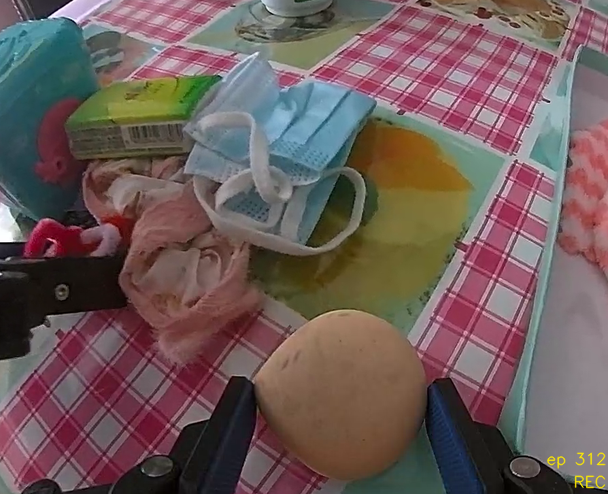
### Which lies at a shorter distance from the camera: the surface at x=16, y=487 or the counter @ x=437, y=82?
the surface at x=16, y=487

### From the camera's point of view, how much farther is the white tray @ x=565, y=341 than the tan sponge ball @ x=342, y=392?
0.021m

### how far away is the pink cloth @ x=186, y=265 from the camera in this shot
0.144m

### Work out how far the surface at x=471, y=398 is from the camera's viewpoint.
0.128m

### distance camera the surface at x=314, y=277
0.159m

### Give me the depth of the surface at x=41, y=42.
0.143m

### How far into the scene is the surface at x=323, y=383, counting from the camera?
0.109m

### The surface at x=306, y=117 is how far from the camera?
0.168m

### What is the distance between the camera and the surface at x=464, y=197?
0.170m

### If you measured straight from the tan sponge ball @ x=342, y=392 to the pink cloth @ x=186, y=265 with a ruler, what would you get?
0.072m

